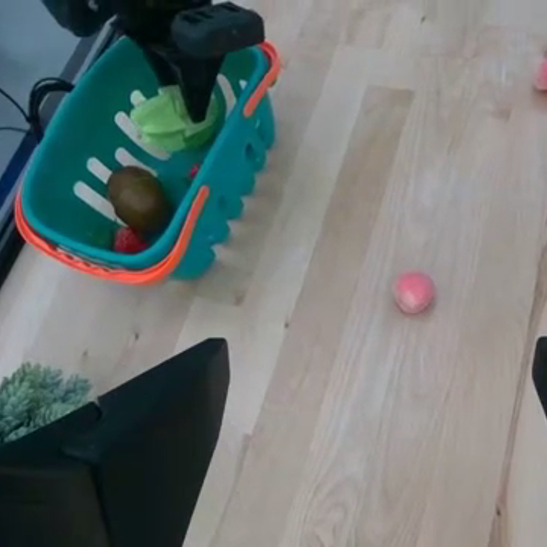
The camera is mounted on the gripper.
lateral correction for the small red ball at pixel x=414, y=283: Right: 4.6 centimetres
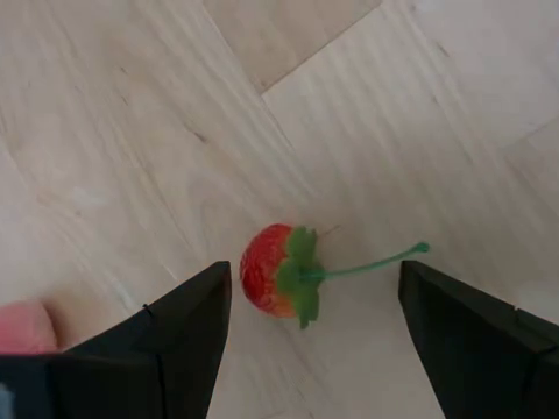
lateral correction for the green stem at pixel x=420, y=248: Right: 2.7 centimetres
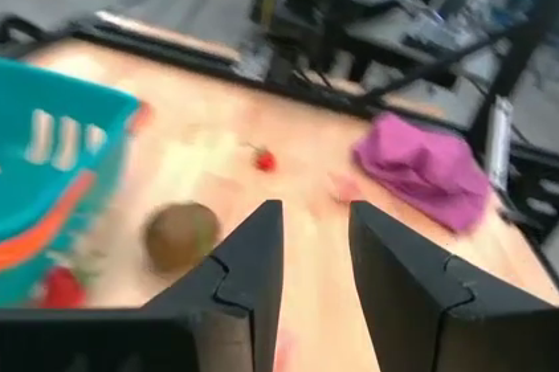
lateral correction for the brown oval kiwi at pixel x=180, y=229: Left: 9.0 centimetres
